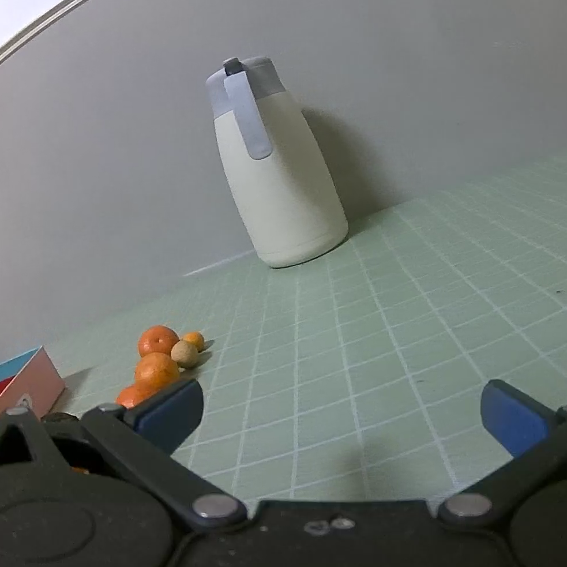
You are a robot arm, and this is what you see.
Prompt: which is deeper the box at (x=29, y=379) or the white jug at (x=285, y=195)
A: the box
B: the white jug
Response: B

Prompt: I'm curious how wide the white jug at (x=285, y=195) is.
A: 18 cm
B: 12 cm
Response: B

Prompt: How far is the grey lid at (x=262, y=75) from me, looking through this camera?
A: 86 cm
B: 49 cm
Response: B

